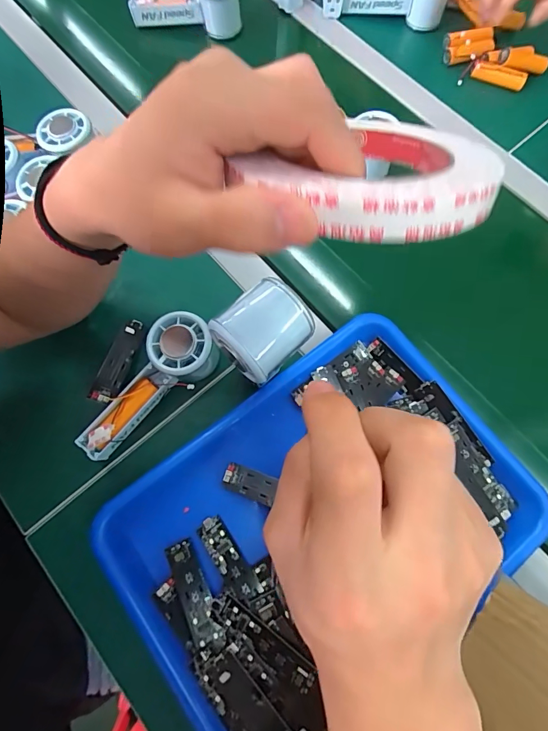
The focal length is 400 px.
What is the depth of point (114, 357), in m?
0.38
